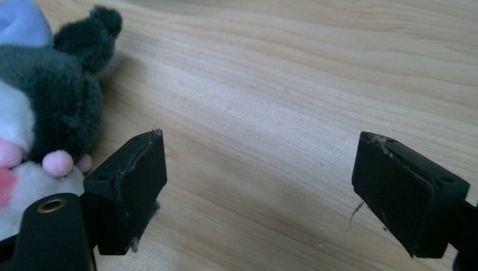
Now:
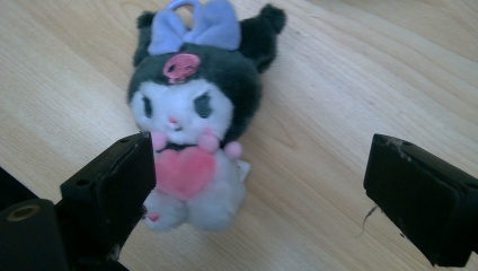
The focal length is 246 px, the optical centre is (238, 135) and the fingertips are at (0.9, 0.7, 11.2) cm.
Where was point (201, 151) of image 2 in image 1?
out of view
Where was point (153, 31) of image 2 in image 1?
out of view
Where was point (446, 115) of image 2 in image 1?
[336, 81]
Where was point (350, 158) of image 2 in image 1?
[244, 152]
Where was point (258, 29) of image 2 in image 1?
[81, 26]
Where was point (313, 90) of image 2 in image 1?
[184, 89]
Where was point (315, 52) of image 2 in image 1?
[178, 53]
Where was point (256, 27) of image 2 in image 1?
[77, 25]
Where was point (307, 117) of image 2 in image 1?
[182, 119]
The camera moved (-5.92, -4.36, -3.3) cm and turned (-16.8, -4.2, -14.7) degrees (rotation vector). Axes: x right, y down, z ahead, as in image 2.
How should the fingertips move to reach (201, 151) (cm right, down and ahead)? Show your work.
Match in image 1: out of view, so can't triangulate
Depth ≈ 11.9 cm
Right of the camera = (x − centre x) × depth / focal length = (201 − 238) × 11.9 / 246 = -1.8 cm
Down from the camera = (y − centre y) × depth / focal length = (151 − 135) × 11.9 / 246 = 0.8 cm
From the fingertips = (right, down, depth) − fingertips = (-1.8, 0.8, 11.9) − (0.9, 0.7, 11.2) = (-2.7, 0.1, 0.7) cm
Would the fingertips close on that exact spot? maybe
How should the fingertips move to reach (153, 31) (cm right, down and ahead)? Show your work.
Match in image 1: out of view, so can't triangulate
Depth ≈ 13.2 cm
Right of the camera = (x − centre x) × depth / focal length = (153 − 238) × 13.2 / 246 = -4.6 cm
Down from the camera = (y − centre y) × depth / focal length = (31 − 135) × 13.2 / 246 = -5.6 cm
From the fingertips = (right, down, depth) − fingertips = (-4.6, -5.6, 13.2) − (0.9, 0.7, 11.2) = (-5.5, -6.3, 2.0) cm
Would the fingertips close on that exact spot? no
